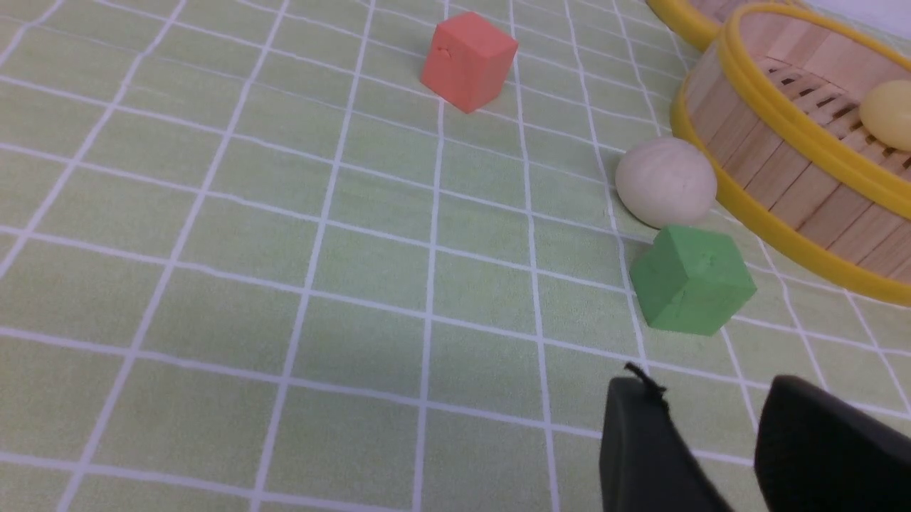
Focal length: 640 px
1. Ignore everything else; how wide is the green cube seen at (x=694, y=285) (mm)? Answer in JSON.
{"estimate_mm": 54}
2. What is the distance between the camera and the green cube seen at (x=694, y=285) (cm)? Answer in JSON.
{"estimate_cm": 27.6}
